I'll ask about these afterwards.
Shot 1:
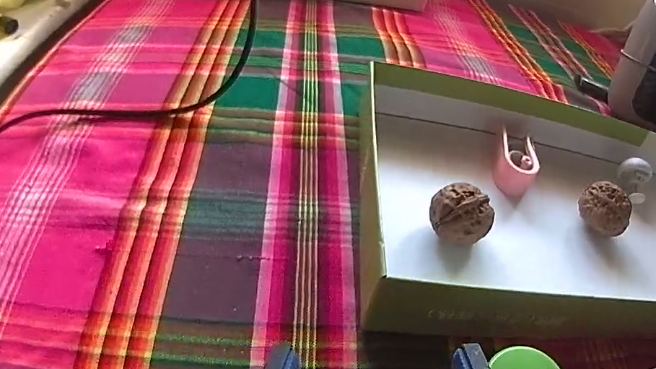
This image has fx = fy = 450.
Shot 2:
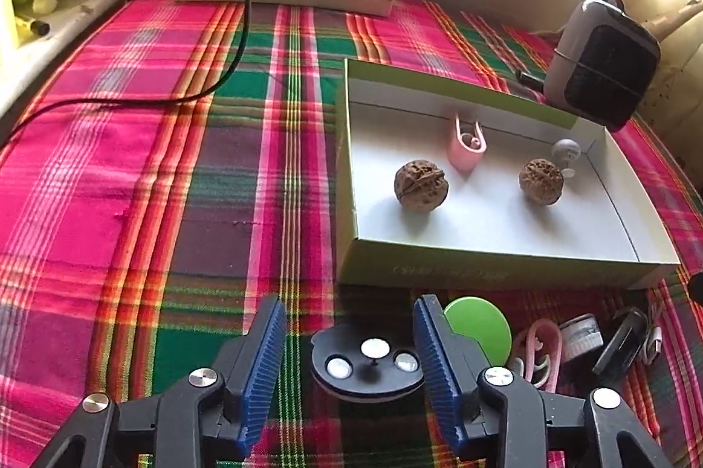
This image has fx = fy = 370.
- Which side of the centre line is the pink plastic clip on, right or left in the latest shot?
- Right
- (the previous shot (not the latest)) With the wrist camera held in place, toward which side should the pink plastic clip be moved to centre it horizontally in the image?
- Left
